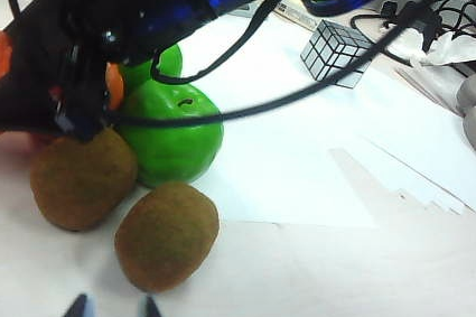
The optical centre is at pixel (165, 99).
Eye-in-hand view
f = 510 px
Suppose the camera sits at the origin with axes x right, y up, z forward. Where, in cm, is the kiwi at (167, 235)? 0.1, -7.6, 28.5
